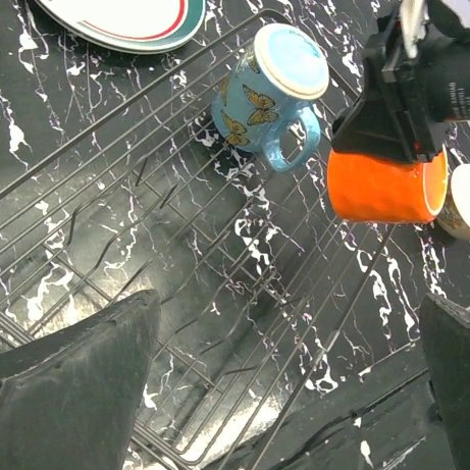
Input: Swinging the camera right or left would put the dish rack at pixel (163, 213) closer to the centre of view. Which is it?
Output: left
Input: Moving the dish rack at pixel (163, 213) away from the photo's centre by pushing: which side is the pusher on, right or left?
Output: right
